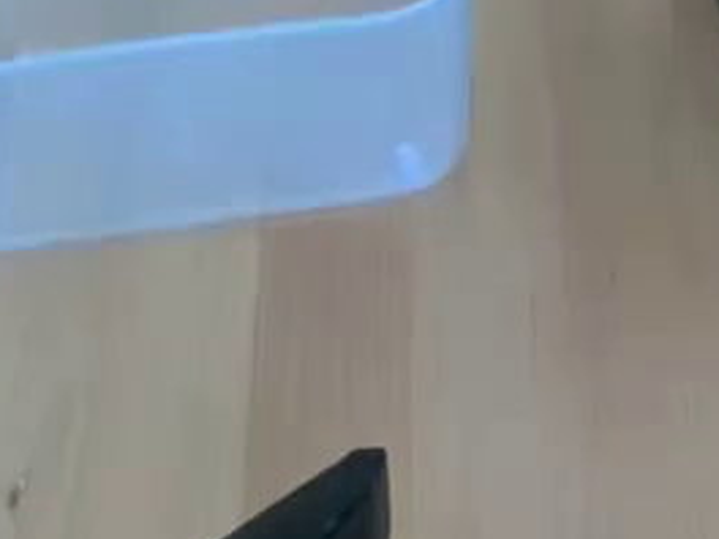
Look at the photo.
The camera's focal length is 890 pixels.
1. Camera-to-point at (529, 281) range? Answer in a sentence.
The distance from the camera to the point at (529, 281) is 258 mm.
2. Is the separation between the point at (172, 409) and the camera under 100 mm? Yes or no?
No
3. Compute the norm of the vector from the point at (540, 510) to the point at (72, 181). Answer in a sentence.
A string stretched from the point at (540, 510) to the point at (72, 181) would measure 160 mm.
